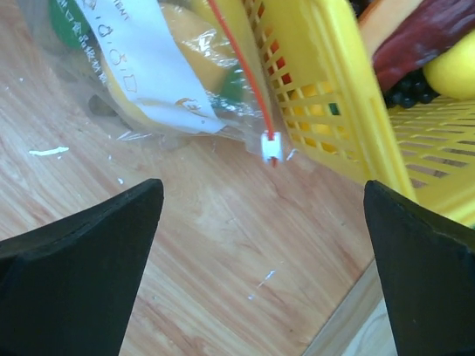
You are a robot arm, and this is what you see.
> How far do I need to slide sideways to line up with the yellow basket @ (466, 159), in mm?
124 millimeters to the right
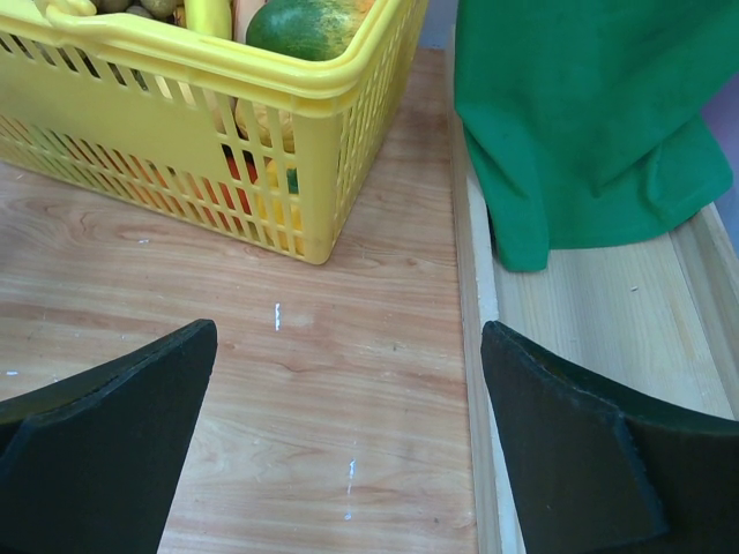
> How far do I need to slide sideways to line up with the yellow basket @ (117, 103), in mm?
153 millimeters to the left
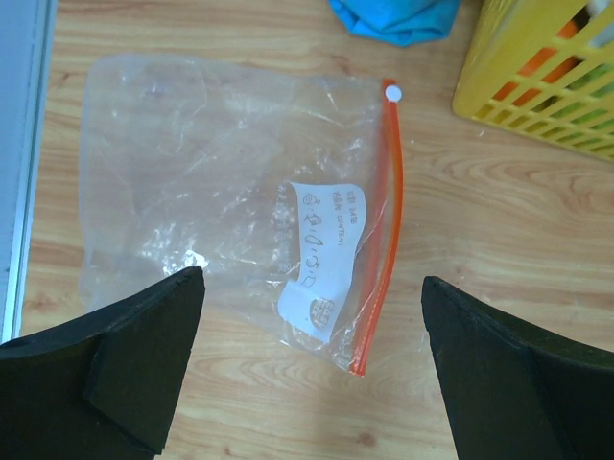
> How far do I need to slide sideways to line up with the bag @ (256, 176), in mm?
57 millimeters to the left
